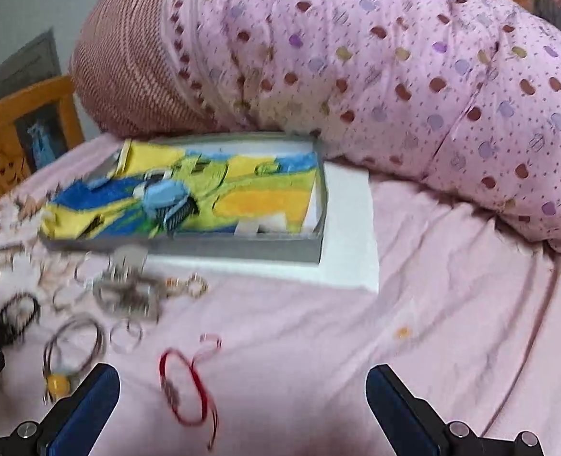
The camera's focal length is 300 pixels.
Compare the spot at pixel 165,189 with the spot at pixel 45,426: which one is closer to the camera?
The spot at pixel 45,426
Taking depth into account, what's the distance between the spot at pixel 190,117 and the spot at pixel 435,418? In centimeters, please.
52.1 cm
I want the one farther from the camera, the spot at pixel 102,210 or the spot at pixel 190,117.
The spot at pixel 190,117
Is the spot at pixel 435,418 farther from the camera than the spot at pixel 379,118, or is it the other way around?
The spot at pixel 379,118
